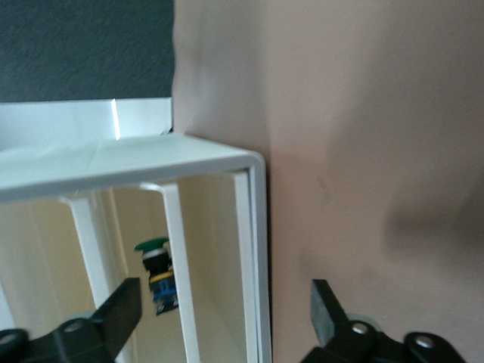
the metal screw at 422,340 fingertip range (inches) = 3.9
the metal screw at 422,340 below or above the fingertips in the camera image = below
